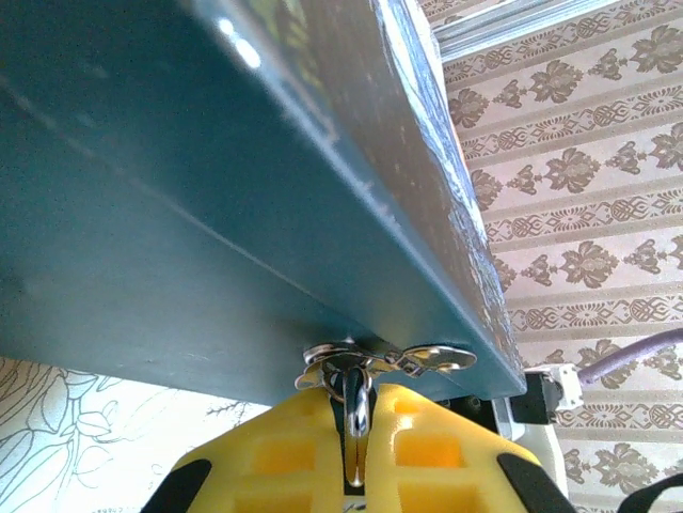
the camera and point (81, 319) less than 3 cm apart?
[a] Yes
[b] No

b

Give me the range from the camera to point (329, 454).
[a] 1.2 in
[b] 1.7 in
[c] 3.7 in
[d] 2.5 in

d

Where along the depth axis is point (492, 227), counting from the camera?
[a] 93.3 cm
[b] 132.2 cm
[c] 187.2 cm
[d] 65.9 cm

d

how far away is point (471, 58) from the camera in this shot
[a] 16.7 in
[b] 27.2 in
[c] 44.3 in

b

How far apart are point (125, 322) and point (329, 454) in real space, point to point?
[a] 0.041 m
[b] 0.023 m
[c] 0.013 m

a

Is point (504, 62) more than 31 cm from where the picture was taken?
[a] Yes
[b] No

a

